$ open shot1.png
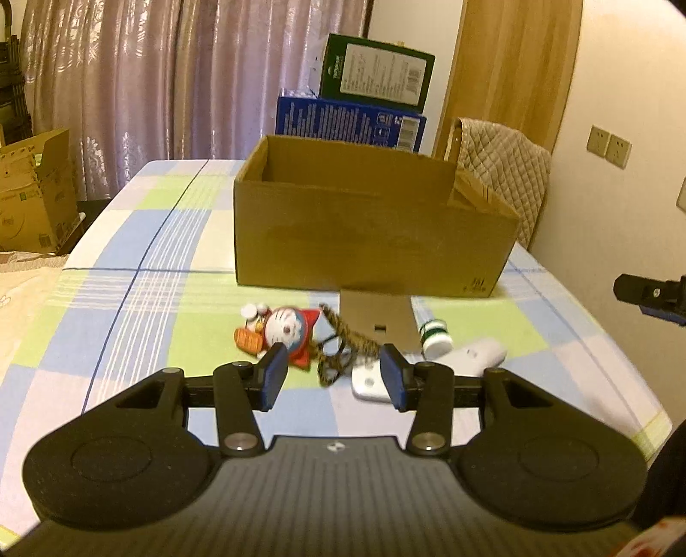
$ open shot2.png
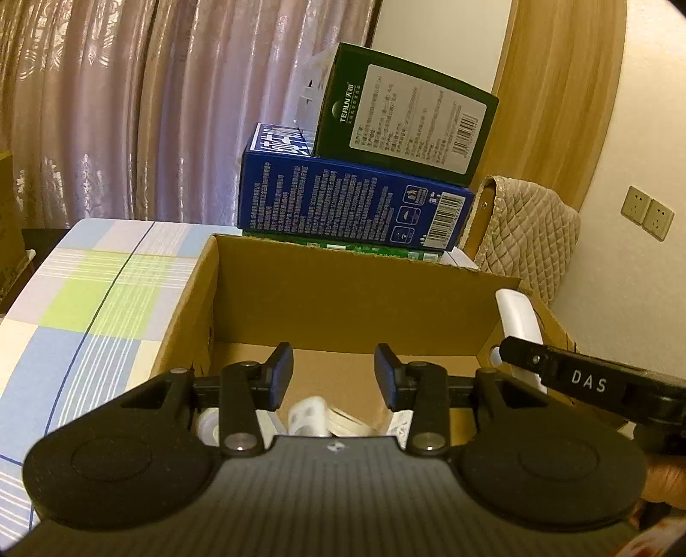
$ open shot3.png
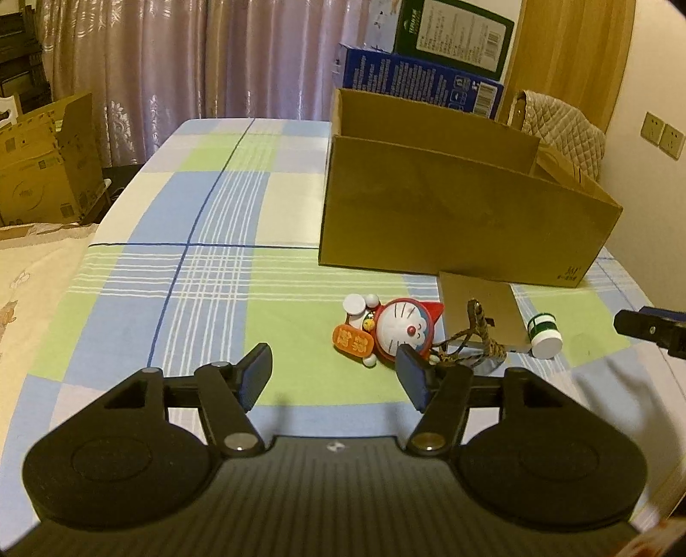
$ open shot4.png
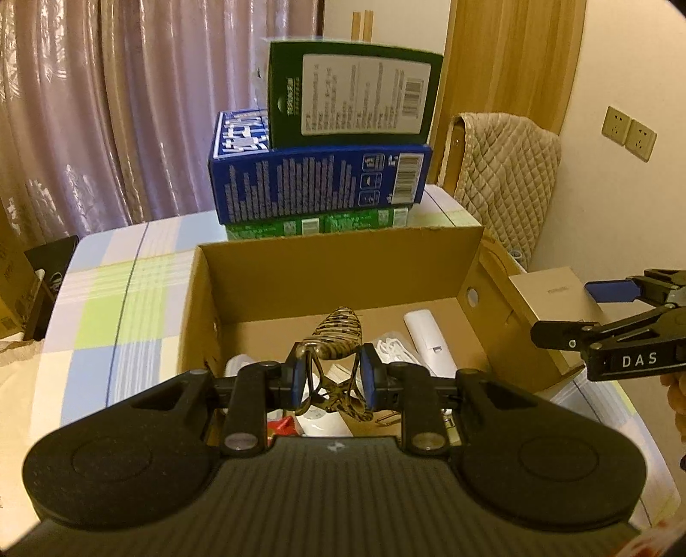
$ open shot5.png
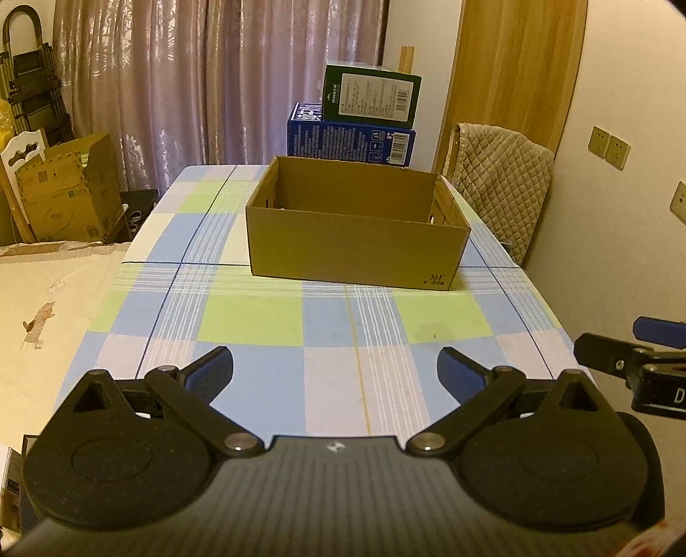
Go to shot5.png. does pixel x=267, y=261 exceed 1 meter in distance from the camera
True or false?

false

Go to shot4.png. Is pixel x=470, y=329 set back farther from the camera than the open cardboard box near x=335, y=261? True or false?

true

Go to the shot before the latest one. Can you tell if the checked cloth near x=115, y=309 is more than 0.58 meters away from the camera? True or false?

false

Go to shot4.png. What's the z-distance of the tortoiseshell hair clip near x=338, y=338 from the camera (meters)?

0.141

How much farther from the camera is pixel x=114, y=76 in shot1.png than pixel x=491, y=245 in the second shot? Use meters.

0.406

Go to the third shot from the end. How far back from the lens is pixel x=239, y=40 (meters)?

1.076

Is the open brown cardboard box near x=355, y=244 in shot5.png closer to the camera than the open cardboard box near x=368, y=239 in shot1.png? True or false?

false

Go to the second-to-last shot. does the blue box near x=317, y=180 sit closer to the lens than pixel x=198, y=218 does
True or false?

true

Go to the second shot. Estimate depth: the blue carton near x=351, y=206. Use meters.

0.353

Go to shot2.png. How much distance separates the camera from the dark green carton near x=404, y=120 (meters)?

0.310

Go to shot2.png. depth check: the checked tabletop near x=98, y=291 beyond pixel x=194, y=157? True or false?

false

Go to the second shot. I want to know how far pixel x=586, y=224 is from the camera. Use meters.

0.753

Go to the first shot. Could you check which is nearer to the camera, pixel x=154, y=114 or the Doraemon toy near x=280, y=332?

Doraemon toy near x=280, y=332

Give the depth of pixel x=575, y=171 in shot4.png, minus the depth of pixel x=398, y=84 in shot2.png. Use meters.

0.444

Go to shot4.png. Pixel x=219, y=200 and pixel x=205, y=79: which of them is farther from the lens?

pixel x=205, y=79

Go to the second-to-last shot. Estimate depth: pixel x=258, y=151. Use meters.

0.339

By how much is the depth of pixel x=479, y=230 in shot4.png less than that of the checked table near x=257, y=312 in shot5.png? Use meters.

0.096

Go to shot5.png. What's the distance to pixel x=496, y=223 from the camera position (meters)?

0.995

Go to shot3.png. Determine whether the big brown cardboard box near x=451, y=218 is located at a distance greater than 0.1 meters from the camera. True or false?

true

